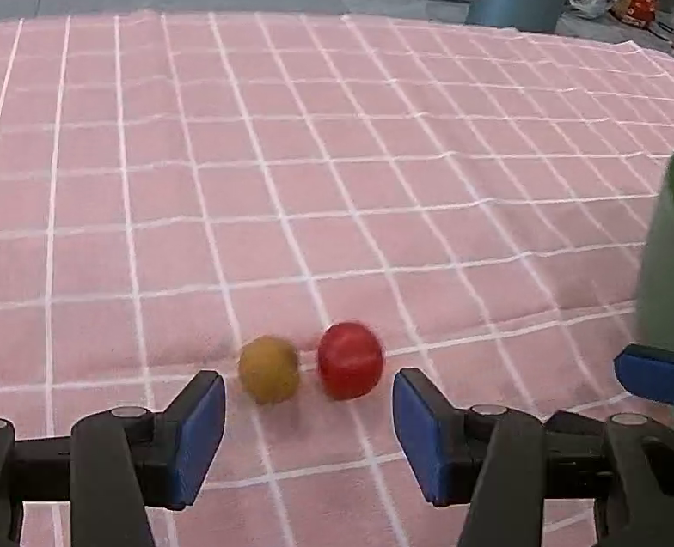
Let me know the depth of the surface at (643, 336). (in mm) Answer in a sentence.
Along the camera's viewing axis, the surface at (643, 336) is 282 mm out.
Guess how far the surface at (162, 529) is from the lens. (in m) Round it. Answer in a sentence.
The surface at (162, 529) sits 0.20 m from the camera.
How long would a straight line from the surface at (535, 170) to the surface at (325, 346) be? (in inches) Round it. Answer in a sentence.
distance from the surface at (535, 170) to the surface at (325, 346) is roughly 9 in
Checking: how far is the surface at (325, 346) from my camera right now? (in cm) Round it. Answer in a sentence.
From the viewpoint of this photo, the surface at (325, 346) is 25 cm away.
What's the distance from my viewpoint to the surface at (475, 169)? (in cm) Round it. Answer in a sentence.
Measured from the camera, the surface at (475, 169) is 39 cm away.
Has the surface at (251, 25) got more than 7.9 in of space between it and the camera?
Yes
